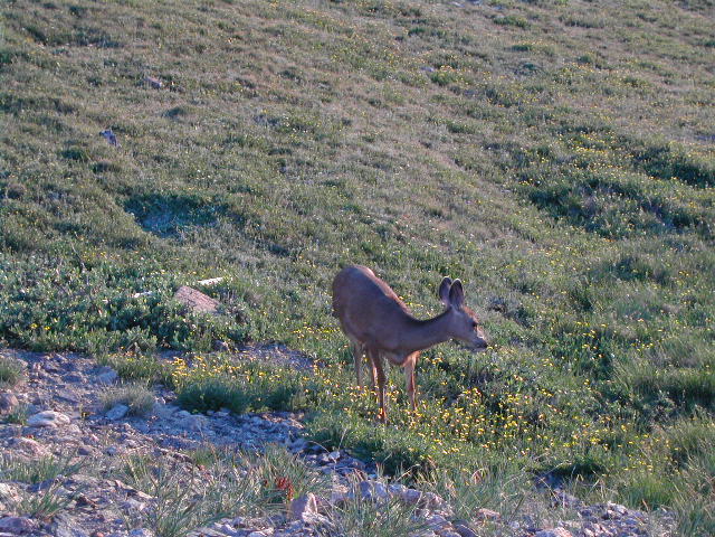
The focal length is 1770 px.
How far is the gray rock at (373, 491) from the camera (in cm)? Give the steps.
Opposite edges: (358, 486), (388, 492)
Physical size ~ 21.2 cm
Apparent size = sqrt((388 - 358)**2 + (492 - 486)**2) = 31 px
Distance from the camera = focal length * physical size / apparent size = 1770 * 21.2 / 31 = 1210.5 cm
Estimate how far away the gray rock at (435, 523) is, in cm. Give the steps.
Opposite edges: (431, 515), (445, 529)
Physical size ~ 12.9 cm
Apparent size = sqrt((445 - 431)**2 + (529 - 515)**2) = 20 px
Distance from the camera = focal length * physical size / apparent size = 1770 * 12.9 / 20 = 1141.7 cm
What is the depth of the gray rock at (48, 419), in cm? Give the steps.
Opposite edges: (26, 420), (70, 420)
Physical size ~ 36.6 cm
Apparent size = 70 - 26 = 44 px
Distance from the camera = focal length * physical size / apparent size = 1770 * 36.6 / 44 = 1472.3 cm
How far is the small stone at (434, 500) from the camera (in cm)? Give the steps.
Opposite edges: (423, 496), (446, 506)
Physical size ~ 17.5 cm
Apparent size = sqrt((446 - 423)**2 + (506 - 496)**2) = 25 px
Distance from the camera = focal length * physical size / apparent size = 1770 * 17.5 / 25 = 1239.0 cm
